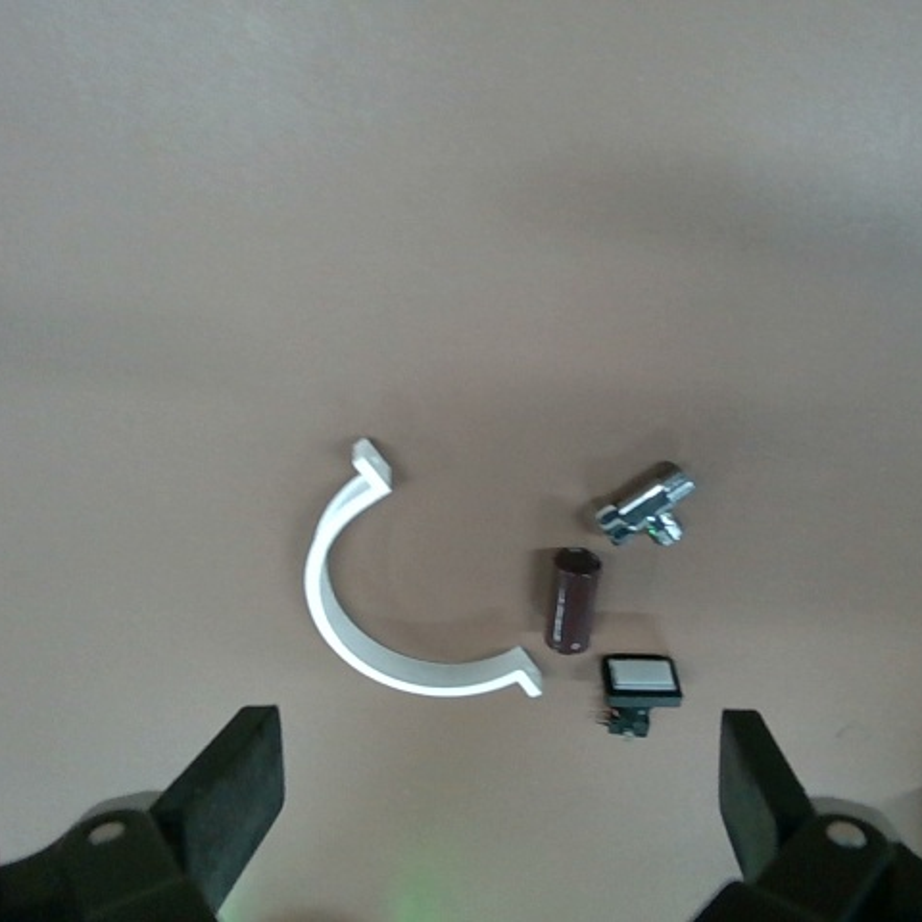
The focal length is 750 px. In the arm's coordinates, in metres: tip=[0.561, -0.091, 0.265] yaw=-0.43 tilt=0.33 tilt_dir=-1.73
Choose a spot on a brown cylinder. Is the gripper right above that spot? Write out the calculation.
Brown cylinder: pixel (577, 567)
Going straight down, the gripper lands at: (482, 387)
Gap right in the picture ≈ 0.050 m
Gap up in the picture ≈ -0.110 m
Picture right, in the arm's axes = (cos(yaw), sin(yaw)) = (cos(-0.43), sin(-0.43)) = (0.909, -0.417)
Picture up, in the arm's axes = (-sin(yaw), cos(yaw)) = (0.417, 0.909)
Move = gap right × picture right + gap up × picture up = 0.050 × (0.909, -0.417) + (-0.110) × (0.417, 0.909) = (0.000, -0.121) m
Goal = tip + move = (0.561, -0.091) + (0.000, -0.121) = (0.561, -0.212) m
Length of the move = √(0.000² + (-0.121)²) = 0.121 m
Lined up (within 0.02 m)? 0.121 ≥ 0.02, so no
